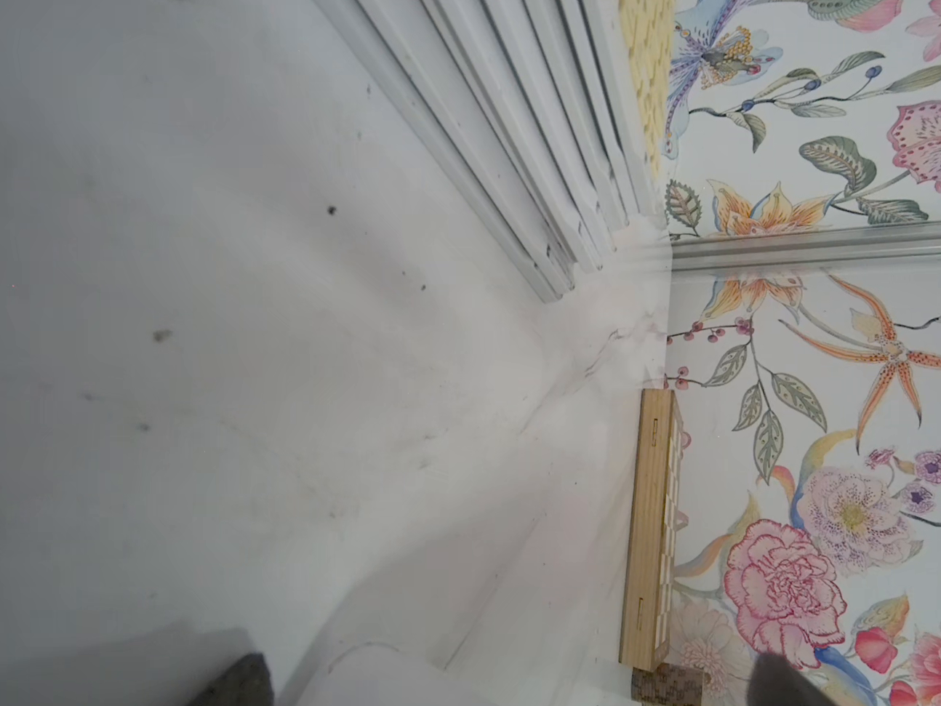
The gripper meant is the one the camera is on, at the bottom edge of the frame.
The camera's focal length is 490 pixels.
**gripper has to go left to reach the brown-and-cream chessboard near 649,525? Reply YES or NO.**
NO.

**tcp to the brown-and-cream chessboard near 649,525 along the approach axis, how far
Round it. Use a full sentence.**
In the pointing direction, the distance still to close between the jaws and the brown-and-cream chessboard near 649,525 is 0.30m.

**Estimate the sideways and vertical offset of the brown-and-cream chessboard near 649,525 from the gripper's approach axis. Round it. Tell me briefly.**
It's 0.13m to the right and 0.21m down.

